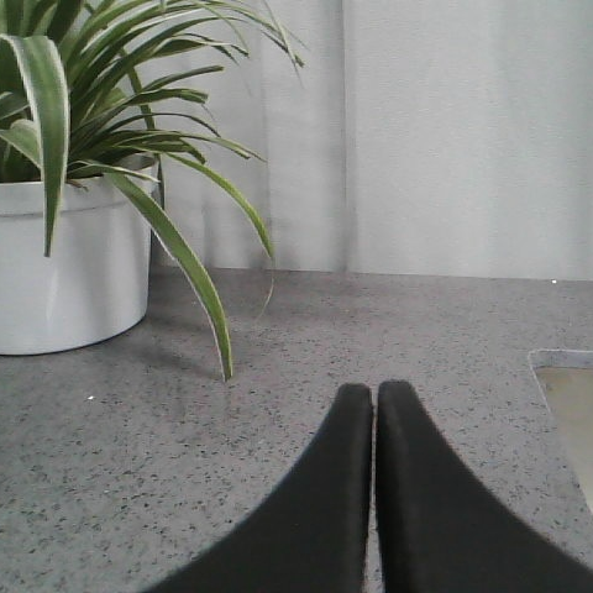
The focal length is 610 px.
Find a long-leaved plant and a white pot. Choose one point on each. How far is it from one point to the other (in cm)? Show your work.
Long-leaved plant: at (105, 87), depth ≈ 48.1 cm
White pot: at (62, 266), depth ≈ 45.7 cm
Difference across the image ≈ 14.3 cm
Depth difference = 48.1 − 45.7 = 2.4 cm
Total distance = √(difference across the image² + depth difference²) = √(14.3² + 2.4²) = 14.5 cm
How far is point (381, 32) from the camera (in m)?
0.588
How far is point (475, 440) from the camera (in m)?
0.368
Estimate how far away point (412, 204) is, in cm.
64.0
